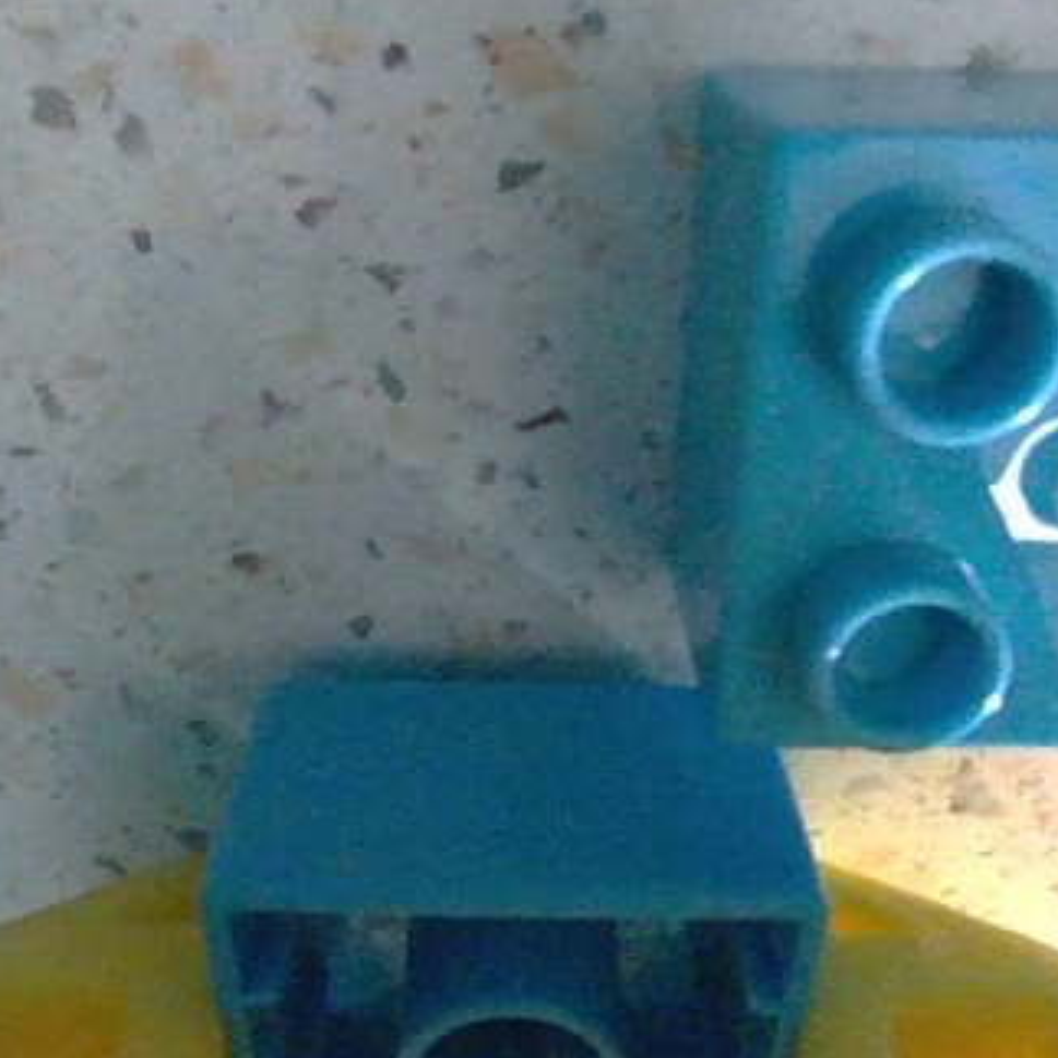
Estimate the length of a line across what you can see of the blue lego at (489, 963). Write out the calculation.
True size ≈ 3.2 cm
Edge pixels: (214, 963), (813, 963)
Size in the image = 813 − 214 = 599 px
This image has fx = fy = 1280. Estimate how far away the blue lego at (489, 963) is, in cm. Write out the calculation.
Depth = focal length × true size / size in the image = 1280 × 3.2 / 599 = 6.8 cm
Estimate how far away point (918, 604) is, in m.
0.061
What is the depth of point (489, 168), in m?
0.072
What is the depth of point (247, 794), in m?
0.074
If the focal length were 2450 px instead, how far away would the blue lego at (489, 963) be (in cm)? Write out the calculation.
Depth = focal length × true size / size in the image = 2450 × 3.2 / 599 = 13.1 cm
